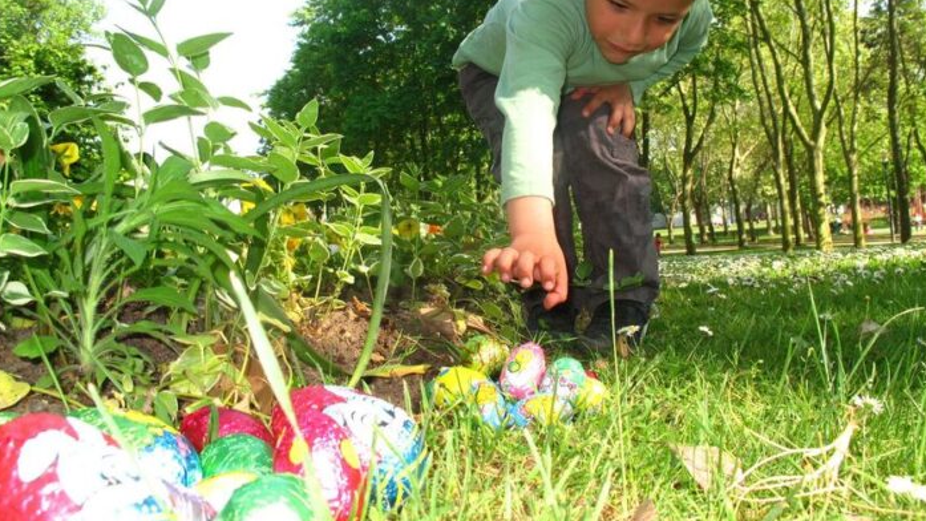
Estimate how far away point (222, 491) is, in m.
0.501
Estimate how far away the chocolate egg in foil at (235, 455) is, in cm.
54.5
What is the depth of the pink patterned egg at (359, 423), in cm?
56.6
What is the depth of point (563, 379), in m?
0.748
